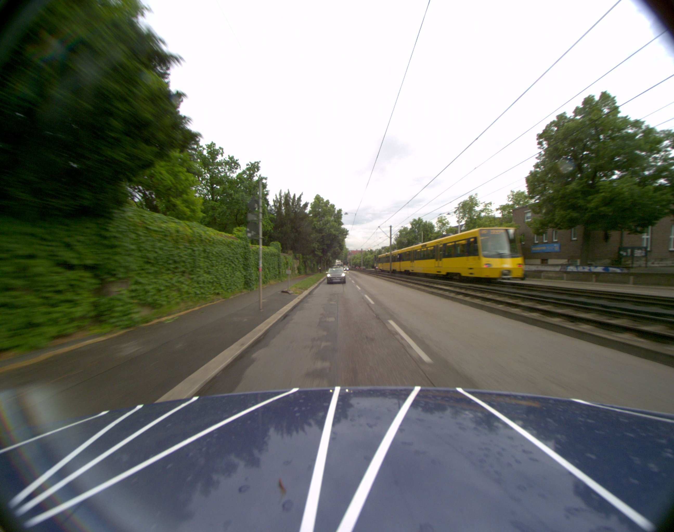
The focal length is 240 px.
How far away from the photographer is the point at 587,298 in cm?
857

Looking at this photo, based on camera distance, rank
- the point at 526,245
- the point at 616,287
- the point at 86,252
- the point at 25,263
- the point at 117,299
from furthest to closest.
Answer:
1. the point at 616,287
2. the point at 526,245
3. the point at 117,299
4. the point at 86,252
5. the point at 25,263

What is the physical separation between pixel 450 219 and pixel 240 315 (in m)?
57.3

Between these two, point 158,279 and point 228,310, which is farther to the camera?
point 228,310

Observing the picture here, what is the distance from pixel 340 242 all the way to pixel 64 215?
36952mm

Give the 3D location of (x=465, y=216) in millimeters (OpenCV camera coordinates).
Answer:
(25351, -10318, 47216)

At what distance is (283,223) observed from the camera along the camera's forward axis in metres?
29.9

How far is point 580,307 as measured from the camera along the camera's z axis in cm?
756

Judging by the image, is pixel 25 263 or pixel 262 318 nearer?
pixel 25 263

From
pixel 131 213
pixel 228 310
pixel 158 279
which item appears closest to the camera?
pixel 131 213

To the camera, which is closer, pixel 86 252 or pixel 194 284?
pixel 86 252

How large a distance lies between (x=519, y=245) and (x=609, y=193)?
457 inches

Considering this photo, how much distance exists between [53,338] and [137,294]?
6.54ft

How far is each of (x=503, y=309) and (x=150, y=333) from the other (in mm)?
10062

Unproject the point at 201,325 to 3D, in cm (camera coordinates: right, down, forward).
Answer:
(-370, 154, 638)

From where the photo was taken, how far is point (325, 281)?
984 inches

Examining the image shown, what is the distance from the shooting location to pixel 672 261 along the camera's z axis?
24.9 meters

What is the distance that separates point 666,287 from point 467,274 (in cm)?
1065

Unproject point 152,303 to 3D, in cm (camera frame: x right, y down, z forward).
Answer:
(-505, 94, 642)

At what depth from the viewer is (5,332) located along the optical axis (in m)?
3.51

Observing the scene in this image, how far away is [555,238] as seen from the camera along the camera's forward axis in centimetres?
2908

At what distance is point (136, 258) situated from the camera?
5974 mm

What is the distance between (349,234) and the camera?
3973 cm
